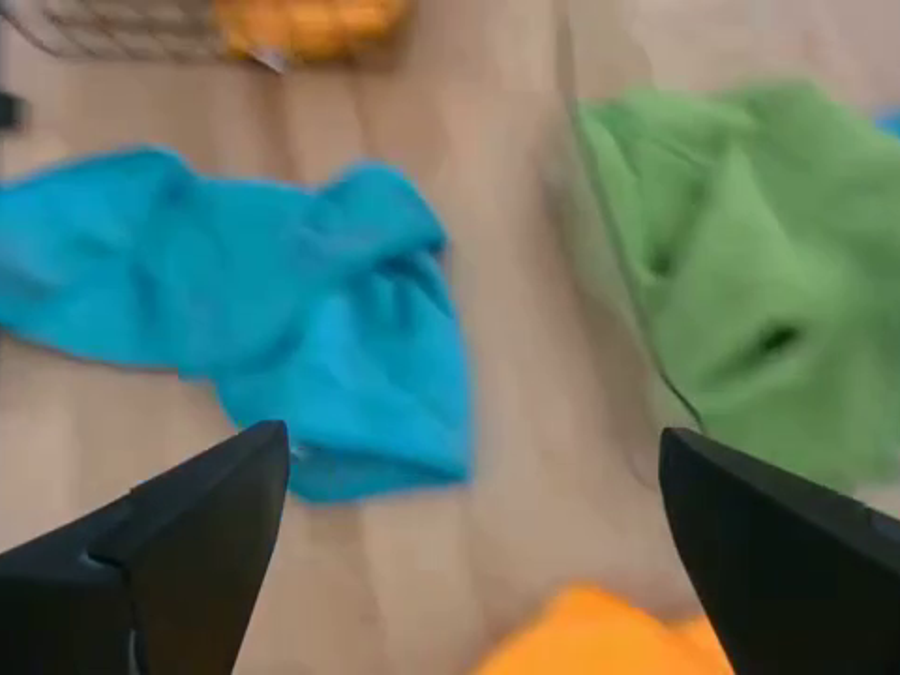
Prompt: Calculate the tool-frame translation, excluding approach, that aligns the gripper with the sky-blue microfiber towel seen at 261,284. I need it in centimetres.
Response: Left by 9.2 centimetres, down by 2.5 centimetres.

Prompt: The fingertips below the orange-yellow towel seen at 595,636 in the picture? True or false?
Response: False.

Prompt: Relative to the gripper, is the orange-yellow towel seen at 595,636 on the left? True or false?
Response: False.

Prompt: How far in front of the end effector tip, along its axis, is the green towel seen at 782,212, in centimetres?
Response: 18.5 centimetres.

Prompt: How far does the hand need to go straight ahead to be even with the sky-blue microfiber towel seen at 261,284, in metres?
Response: 0.200 metres.

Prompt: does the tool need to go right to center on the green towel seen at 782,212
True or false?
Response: True.

